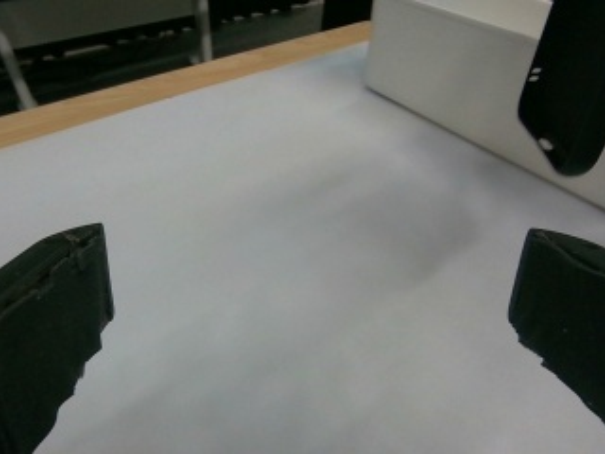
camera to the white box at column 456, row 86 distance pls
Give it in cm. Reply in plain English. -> The range from the camera to the white box at column 456, row 86 is 34.9 centimeters.
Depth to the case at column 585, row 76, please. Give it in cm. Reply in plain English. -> Measured from the camera, the case at column 585, row 76 is 18.0 centimeters away.
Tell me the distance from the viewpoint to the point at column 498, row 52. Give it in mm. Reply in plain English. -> From the lens, the point at column 498, row 52 is about 312 millimeters away.
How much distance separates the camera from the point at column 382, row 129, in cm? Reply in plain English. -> The z-distance from the camera to the point at column 382, row 129 is 37.5 centimeters.
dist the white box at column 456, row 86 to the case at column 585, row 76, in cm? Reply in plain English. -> The case at column 585, row 76 lies at a distance from the white box at column 456, row 86 of about 17.8 centimeters.
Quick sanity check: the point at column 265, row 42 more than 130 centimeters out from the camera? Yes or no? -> yes
